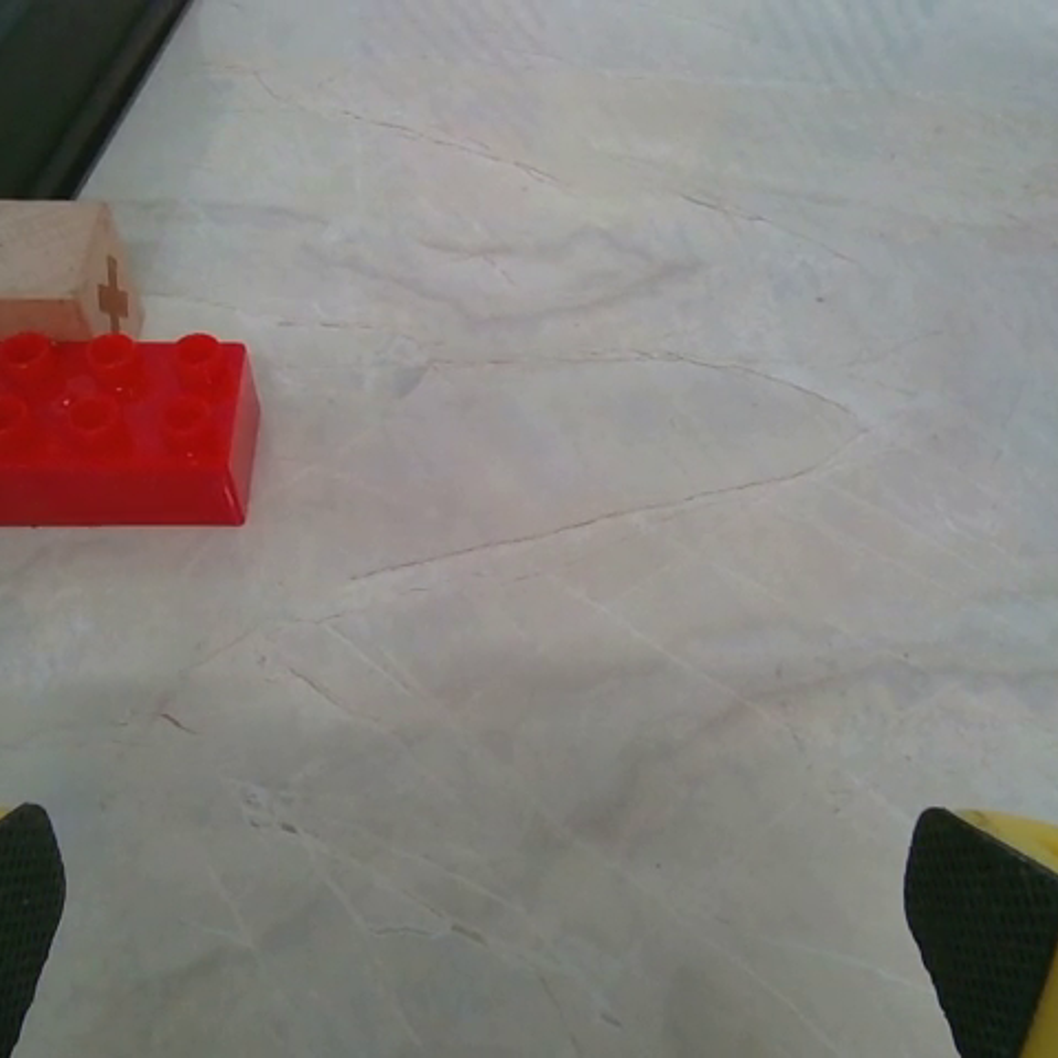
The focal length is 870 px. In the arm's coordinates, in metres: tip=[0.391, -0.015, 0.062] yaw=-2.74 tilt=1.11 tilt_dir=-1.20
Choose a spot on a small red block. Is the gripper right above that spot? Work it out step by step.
Small red block: pixel (27, 428)
Going straight down, the gripper lands at: (463, 949)
Offset right in the picture ≈ -0.081 m
Offset up in the picture ≈ 0.081 m
Picture right, in the arm's axes = (cos(yaw), sin(yaw)) = (cos(-2.74), sin(-2.74)) = (-0.920, -0.391)
Picture up, in the arm's axes = (-sin(yaw), cos(yaw)) = (0.391, -0.920)
Move = offset right · picture right + offset up · picture up = -0.081 · (-0.920, -0.391) + 0.081 · (0.391, -0.920) = (0.106, -0.043) m
Target = tip + move = (0.391, -0.015) + (0.106, -0.043) = (0.497, -0.058) m
Length of the move = √(0.106² + (-0.043)²) = 0.114 m
Lined up (within 0.02 m)? 0.114 ≥ 0.02, so no
